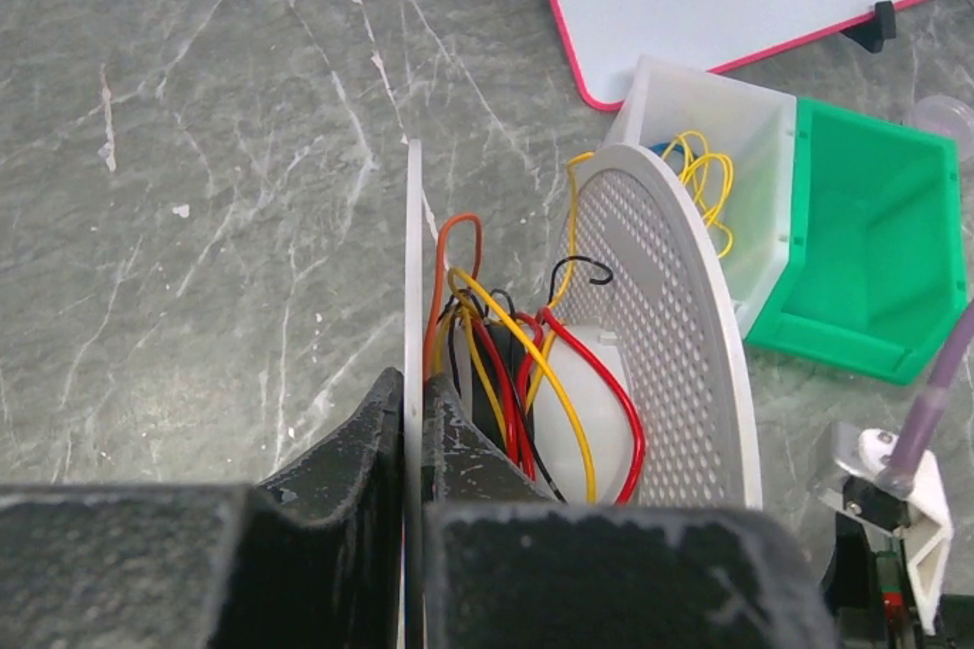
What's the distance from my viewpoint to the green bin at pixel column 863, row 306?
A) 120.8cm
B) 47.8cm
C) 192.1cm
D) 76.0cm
B)
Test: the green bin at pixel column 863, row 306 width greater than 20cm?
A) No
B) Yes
A)
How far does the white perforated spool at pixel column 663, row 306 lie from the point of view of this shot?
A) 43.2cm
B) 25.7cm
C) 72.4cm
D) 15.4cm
D)
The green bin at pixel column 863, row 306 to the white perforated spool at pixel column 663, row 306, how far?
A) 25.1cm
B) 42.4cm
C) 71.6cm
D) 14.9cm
B)
